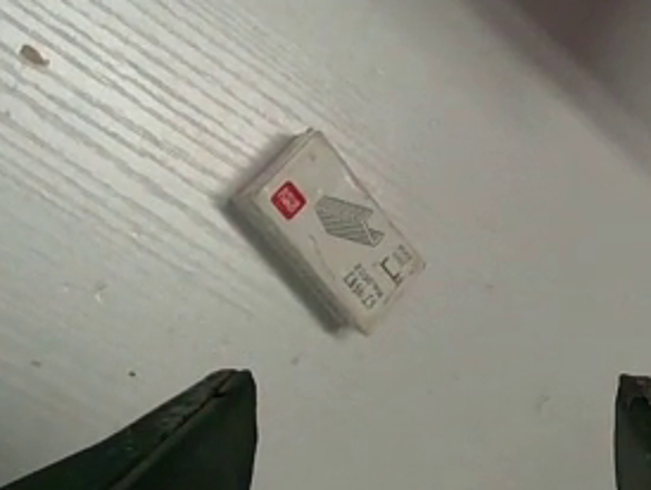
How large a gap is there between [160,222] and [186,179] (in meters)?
0.014

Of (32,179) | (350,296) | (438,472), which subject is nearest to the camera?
(32,179)

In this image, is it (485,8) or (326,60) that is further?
(485,8)

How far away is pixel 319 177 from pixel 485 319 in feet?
0.281

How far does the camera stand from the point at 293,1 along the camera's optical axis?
28.5cm

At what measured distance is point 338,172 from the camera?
0.907 feet

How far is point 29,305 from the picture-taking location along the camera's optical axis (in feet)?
0.841

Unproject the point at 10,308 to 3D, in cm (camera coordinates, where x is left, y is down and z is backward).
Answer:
(8.0, 1.7, -25.4)

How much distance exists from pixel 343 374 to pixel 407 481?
45 millimetres

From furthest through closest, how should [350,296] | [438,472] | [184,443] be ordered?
[438,472] → [350,296] → [184,443]

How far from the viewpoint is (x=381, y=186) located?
300 millimetres

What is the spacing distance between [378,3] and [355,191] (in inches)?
2.50

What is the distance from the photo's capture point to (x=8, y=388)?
0.835 ft

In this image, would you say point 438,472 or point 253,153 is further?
point 438,472

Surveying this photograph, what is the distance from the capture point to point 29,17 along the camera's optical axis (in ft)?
0.837

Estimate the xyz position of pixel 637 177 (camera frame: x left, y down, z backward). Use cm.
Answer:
(-12.0, -2.6, -34.8)

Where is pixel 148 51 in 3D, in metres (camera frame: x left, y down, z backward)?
(0.047, -0.053, -0.268)

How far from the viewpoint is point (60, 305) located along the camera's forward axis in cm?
26.0

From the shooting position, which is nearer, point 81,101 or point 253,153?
point 81,101

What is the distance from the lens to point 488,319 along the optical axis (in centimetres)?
32.0

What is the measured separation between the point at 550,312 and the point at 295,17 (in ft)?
0.447

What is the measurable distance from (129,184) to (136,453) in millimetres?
166

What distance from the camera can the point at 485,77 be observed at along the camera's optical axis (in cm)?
31.6
